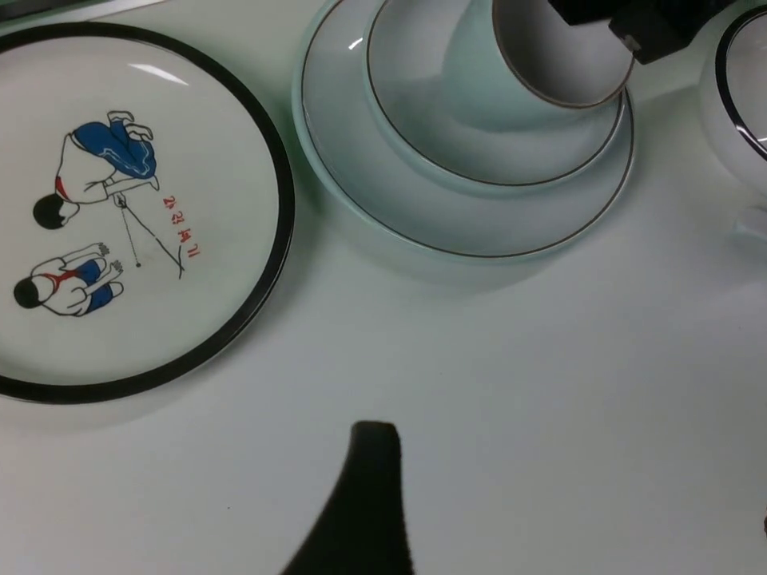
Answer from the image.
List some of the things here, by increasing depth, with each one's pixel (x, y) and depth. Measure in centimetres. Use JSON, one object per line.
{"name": "light blue cup", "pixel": [509, 65], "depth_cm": 30.0}
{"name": "light blue plate", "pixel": [340, 139], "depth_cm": 36.5}
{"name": "white bowl", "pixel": [407, 42], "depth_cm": 37.2}

